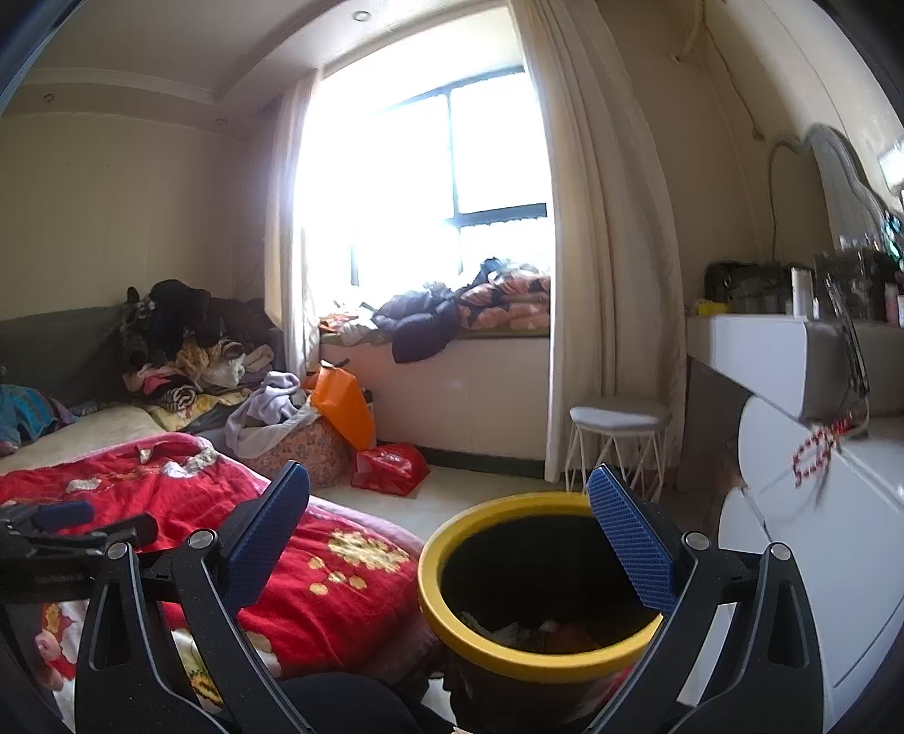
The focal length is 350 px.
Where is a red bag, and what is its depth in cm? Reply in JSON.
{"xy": [394, 467], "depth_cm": 151.8}
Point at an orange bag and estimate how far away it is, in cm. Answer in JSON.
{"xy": [337, 396], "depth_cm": 156.9}
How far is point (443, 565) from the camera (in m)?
0.309
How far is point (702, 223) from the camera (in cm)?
100.2
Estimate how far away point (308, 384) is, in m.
1.718
